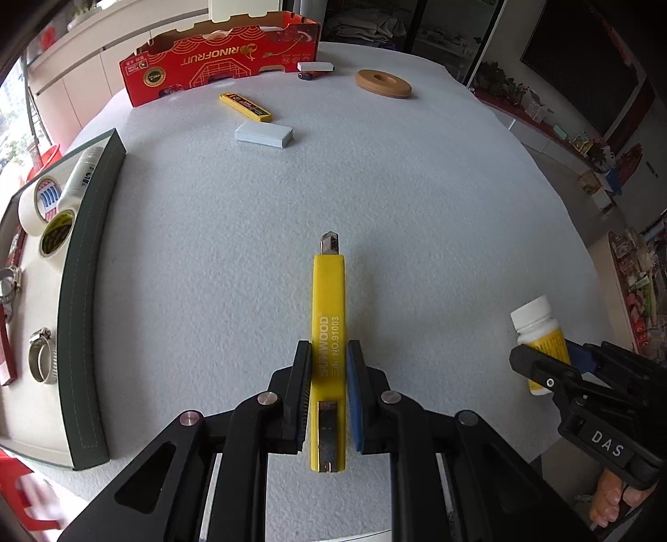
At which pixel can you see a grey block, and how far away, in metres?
(264,134), 0.191 metres

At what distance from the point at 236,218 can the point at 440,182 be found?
0.181m

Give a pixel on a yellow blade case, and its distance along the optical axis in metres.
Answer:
(245, 107), 0.213 metres

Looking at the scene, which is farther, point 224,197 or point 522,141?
point 522,141

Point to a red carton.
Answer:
(221, 58)

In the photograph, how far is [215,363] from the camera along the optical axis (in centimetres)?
12.5

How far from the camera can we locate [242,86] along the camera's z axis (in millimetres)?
254

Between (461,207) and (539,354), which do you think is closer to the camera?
(539,354)

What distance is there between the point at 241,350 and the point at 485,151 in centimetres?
35.6

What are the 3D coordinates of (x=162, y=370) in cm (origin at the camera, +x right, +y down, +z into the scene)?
(-9.4, 4.9, 11.8)

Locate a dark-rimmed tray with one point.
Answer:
(90, 267)

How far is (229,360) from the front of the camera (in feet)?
0.418

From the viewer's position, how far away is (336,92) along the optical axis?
0.264 meters

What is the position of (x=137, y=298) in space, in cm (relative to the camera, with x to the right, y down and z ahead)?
(-12.2, 0.9, 13.2)

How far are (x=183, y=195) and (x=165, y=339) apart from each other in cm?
11.1

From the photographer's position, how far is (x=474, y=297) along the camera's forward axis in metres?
0.163

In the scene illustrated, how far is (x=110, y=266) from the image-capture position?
13.7 centimetres

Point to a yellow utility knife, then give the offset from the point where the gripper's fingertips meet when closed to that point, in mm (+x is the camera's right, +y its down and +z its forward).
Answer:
[328, 317], offset (1, -19, -9)

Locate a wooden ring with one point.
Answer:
(382, 84)

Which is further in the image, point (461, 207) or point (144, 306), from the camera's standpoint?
point (461, 207)

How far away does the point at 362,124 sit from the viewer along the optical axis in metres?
0.233

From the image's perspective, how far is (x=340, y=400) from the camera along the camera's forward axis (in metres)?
0.107
